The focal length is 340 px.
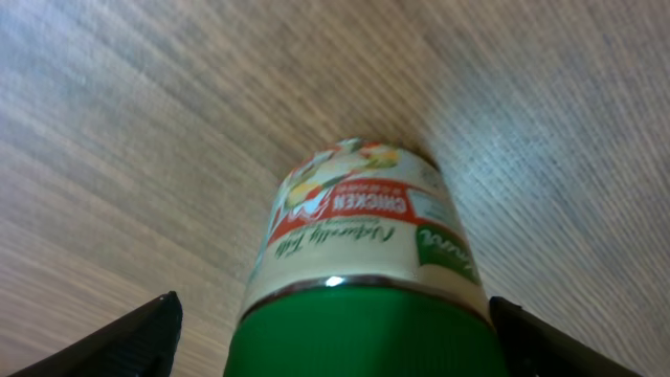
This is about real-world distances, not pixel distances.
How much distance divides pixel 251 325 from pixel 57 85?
0.109m

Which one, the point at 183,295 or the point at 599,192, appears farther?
the point at 183,295

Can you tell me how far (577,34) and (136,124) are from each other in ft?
0.479

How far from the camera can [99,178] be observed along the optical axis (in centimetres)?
13.9

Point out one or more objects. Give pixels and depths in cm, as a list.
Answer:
- jar (361,241): 7.7 cm

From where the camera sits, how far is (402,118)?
0.380 ft

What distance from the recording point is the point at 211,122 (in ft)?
0.396

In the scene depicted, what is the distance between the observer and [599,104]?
0.109 metres

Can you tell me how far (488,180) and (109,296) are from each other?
20.3cm

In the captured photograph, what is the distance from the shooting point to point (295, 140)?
0.123 metres

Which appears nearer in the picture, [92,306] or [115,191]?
[115,191]

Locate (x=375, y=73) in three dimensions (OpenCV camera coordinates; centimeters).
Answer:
(1.4, -3.6, 10.8)

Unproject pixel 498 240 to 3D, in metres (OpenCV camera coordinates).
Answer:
(0.072, 0.023, 0.146)

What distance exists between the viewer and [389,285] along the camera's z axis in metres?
0.068

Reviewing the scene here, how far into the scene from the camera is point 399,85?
10.9 cm

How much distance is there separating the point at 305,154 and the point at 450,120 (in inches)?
2.07

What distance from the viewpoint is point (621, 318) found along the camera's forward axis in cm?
17.4

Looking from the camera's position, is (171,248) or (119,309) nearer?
(171,248)
